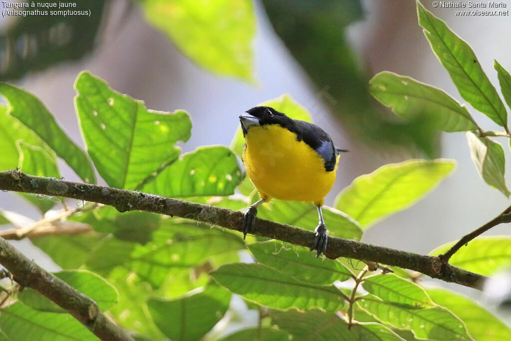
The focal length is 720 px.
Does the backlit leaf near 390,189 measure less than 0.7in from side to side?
no
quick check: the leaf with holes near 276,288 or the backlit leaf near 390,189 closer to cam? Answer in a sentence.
For the leaf with holes near 276,288 versus the backlit leaf near 390,189, closer to the camera is the leaf with holes.
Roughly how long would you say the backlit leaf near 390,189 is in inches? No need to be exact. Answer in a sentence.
The actual length of the backlit leaf near 390,189 is close to 4in.
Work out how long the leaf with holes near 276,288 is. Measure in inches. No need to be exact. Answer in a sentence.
The actual length of the leaf with holes near 276,288 is close to 3in.
